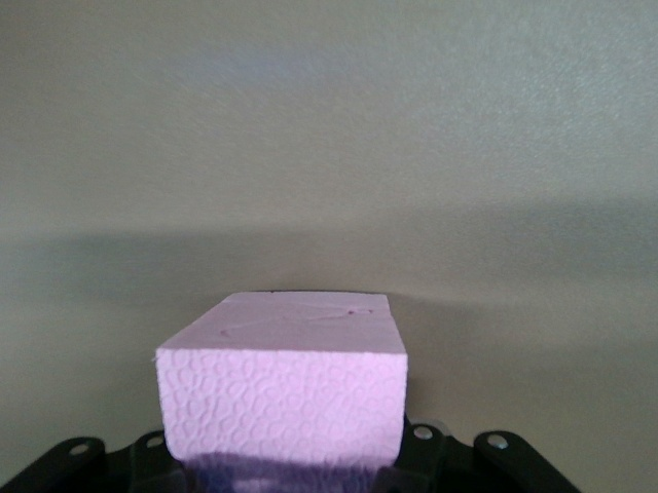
Give a pixel on a pink block, and its distance along the optical axis in inches. It may not be in the frame, in which case answer absent.
x=283, y=390, 3.8 in

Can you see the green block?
No.

So how far away from us is pixel x=36, y=203 in this picture? Give it in inches.
6.6 in.

Estimate the distance from the camera to pixel x=471, y=411. Give it in inches.
6.7 in.

